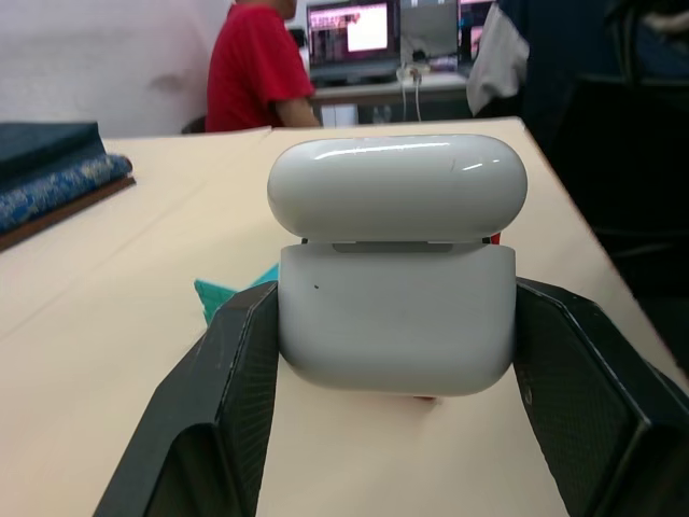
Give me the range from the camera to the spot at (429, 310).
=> 8.3 centimetres
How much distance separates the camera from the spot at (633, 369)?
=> 6.1 centimetres
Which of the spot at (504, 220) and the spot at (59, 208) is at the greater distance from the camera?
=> the spot at (59, 208)
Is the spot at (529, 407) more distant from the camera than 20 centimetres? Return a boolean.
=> false
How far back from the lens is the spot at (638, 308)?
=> 24.8 centimetres
